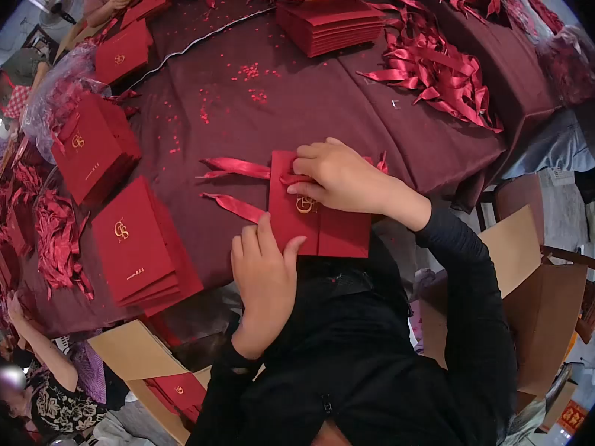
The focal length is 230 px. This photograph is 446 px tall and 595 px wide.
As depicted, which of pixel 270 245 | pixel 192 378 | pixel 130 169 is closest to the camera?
pixel 270 245

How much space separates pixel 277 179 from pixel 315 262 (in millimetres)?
169

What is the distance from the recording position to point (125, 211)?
25.5 centimetres

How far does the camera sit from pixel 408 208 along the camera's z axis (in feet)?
0.79

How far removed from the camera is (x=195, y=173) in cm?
31.2

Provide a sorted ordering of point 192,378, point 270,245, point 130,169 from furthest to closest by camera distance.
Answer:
point 192,378
point 130,169
point 270,245

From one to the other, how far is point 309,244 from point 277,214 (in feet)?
0.19

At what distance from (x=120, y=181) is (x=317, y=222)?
1.064ft

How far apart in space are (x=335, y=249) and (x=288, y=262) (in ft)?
0.22

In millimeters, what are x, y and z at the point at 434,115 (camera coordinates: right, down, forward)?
(229, -179, 300)

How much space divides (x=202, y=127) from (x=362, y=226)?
0.935 feet

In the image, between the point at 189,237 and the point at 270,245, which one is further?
the point at 189,237

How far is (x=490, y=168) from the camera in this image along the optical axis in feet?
1.25

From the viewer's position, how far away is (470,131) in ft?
0.96

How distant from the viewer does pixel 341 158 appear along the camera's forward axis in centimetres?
24.9

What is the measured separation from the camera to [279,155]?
0.29 meters

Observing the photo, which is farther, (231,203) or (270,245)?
(231,203)

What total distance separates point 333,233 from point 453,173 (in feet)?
0.74

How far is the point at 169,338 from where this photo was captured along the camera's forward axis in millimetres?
917

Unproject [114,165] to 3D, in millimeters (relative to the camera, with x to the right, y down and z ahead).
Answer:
(-283, -90, 262)

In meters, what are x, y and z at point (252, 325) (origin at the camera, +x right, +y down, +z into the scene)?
(-0.056, 0.128, 0.260)

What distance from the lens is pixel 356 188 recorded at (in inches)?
9.33
